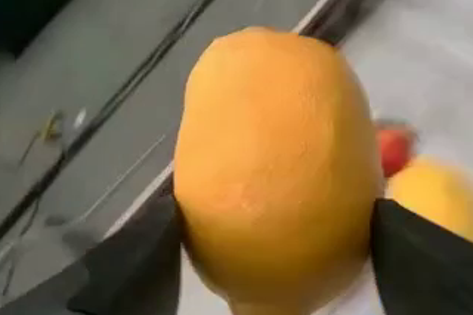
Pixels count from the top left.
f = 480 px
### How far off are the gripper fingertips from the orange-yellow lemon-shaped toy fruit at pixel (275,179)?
0.8 inches

